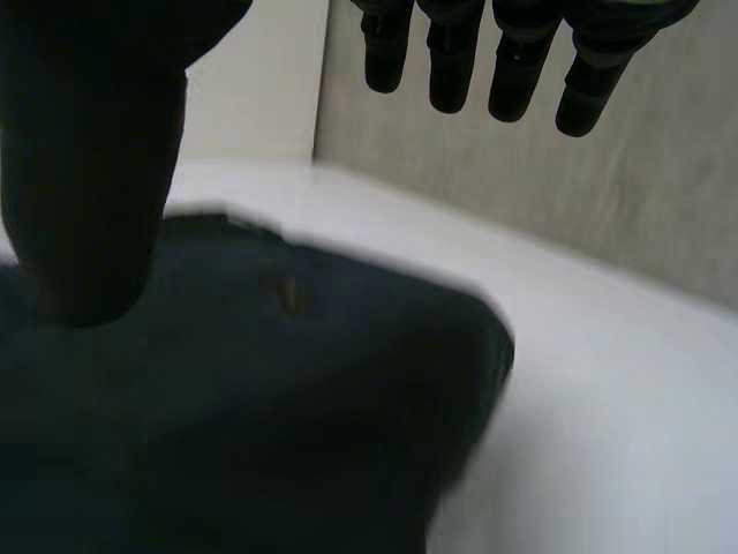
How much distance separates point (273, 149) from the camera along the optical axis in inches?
34.85

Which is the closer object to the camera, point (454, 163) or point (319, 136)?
point (454, 163)

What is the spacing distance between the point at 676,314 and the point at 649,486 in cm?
31.7

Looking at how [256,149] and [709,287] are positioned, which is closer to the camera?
[709,287]

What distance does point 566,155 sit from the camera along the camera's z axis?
24.31 inches

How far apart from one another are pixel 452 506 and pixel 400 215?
492 mm

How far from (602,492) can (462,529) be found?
8.5cm

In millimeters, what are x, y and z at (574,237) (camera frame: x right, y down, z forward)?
(292, -50, 630)

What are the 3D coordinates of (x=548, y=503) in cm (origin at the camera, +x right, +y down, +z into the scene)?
(9.1, 11.4, 22.3)

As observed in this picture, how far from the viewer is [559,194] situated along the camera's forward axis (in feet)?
2.078

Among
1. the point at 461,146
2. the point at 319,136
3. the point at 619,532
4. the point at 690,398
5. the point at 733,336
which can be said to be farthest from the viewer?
the point at 319,136

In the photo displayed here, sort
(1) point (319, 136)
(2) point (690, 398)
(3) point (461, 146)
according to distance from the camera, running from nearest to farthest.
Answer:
(2) point (690, 398) → (3) point (461, 146) → (1) point (319, 136)

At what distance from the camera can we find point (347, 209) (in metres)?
0.651

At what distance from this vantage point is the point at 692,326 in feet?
1.542

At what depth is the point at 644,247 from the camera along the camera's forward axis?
57.2 cm

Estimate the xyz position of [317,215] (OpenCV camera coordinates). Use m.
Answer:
(-0.062, -0.076, 0.596)

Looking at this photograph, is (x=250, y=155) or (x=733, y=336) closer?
(x=733, y=336)

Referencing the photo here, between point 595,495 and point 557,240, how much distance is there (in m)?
0.473

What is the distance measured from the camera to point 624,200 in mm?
578

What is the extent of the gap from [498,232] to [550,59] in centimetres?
24.5

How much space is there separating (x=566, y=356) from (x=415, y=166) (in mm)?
509

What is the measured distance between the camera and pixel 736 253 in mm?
509

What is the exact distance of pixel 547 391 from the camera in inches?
12.20
